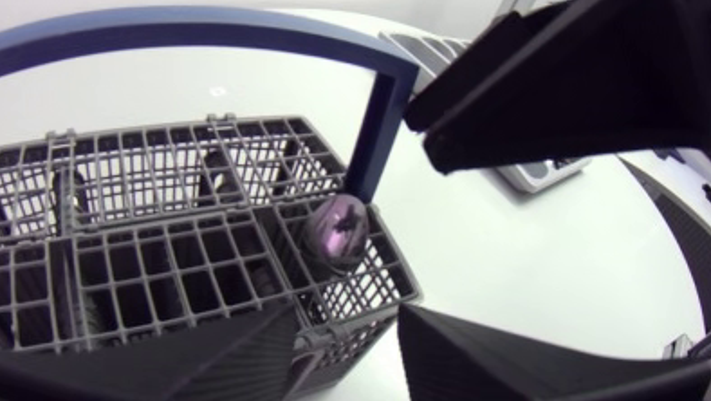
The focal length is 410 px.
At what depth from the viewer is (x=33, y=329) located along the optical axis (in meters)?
0.12

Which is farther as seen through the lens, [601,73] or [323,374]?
[323,374]

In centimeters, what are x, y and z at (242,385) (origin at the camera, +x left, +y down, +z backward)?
(2.0, 3.3, -6.6)

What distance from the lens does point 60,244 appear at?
0.469 ft

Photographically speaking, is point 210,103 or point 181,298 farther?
point 210,103

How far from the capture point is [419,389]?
86mm

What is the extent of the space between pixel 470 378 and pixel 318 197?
0.539ft

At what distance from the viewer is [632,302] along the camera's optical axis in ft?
1.51

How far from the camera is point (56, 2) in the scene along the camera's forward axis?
0.44 m

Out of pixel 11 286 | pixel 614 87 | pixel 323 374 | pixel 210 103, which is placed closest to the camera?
pixel 614 87

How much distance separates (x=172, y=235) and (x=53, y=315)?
0.06 meters

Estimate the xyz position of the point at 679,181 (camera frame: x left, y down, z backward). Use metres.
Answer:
(-1.057, -0.067, -1.027)

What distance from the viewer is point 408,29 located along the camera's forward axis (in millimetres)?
897

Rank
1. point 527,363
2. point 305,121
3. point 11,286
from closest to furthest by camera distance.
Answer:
point 527,363 → point 11,286 → point 305,121

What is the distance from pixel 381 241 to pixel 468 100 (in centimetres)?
12.1

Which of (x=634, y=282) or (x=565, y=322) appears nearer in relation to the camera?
(x=565, y=322)

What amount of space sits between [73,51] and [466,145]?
0.12 m

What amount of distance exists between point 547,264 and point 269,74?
1.429 ft

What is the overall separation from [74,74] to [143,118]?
0.454 feet

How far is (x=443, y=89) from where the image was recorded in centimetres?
17.5

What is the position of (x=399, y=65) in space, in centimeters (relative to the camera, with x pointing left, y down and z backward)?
(-1.9, -5.7, -16.5)

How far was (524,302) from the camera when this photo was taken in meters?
0.39

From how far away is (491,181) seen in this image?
530 mm
